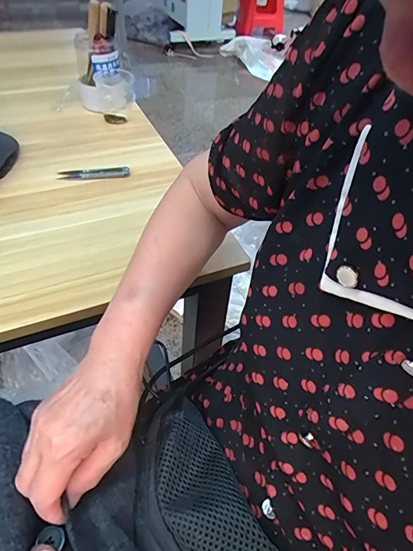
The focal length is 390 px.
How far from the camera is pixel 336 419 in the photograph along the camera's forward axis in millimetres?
213

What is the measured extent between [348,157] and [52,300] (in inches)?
12.83

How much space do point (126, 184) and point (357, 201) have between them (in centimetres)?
42.9

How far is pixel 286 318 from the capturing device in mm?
244

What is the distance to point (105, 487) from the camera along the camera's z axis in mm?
295

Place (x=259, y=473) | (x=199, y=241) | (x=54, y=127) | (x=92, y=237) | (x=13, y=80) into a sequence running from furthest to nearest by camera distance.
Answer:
(x=13, y=80)
(x=54, y=127)
(x=92, y=237)
(x=199, y=241)
(x=259, y=473)

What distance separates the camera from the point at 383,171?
18.4 cm

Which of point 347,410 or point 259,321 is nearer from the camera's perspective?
point 347,410

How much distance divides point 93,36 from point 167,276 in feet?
1.825

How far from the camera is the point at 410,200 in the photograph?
6.75 inches

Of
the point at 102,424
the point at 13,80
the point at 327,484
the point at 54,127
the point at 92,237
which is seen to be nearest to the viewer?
the point at 327,484

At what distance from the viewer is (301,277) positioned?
0.234 m

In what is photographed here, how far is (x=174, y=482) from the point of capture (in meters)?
0.302

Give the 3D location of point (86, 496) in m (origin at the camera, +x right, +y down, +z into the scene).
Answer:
(-0.089, 0.163, 0.288)

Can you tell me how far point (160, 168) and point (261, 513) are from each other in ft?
1.555

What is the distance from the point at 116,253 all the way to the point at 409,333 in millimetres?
348

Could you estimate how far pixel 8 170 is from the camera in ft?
1.836

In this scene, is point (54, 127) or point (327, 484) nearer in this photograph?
point (327, 484)

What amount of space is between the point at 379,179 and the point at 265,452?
8.54 inches

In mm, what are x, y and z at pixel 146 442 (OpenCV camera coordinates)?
(-51, 142, 331)

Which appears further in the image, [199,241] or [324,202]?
[199,241]

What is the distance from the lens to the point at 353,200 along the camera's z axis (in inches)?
7.80

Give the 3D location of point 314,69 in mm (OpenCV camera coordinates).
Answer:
(59, -113, 213)
